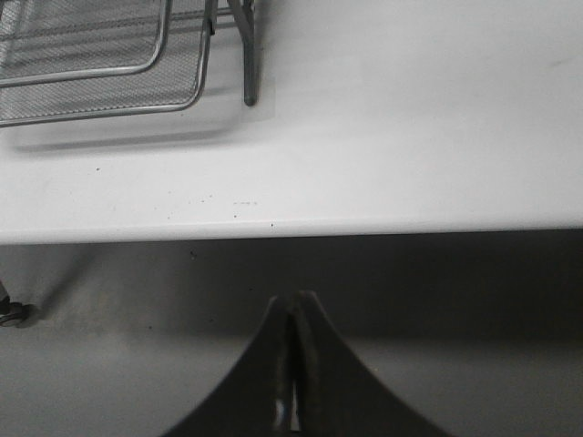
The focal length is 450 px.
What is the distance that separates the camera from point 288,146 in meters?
0.369

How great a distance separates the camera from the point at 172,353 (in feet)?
3.807

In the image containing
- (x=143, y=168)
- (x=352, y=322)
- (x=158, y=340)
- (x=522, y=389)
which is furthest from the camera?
(x=158, y=340)

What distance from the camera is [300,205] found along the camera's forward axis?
1.151ft

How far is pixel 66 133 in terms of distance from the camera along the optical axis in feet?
1.408

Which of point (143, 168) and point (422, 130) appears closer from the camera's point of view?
point (422, 130)

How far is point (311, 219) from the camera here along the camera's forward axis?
0.345m

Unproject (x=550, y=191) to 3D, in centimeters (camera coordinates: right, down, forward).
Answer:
(18.0, -1.1, 31.1)

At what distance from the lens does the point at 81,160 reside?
1.358 feet

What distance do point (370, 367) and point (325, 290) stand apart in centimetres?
19.8

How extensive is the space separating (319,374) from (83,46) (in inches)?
18.51

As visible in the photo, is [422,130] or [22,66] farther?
[22,66]

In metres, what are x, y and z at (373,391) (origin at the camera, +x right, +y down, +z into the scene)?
(0.013, 0.029, 0.070)

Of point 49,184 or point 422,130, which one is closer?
point 422,130

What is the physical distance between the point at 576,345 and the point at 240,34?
912mm

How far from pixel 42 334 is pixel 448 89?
1.302 meters

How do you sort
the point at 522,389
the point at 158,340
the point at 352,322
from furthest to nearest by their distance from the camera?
the point at 158,340 → the point at 352,322 → the point at 522,389

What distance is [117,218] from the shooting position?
1.265 ft

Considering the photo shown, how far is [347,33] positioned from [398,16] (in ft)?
0.145

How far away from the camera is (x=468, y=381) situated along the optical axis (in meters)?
0.947

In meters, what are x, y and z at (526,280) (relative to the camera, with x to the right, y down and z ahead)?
(0.513, 0.157, 0.973)

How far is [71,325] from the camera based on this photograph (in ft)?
4.115
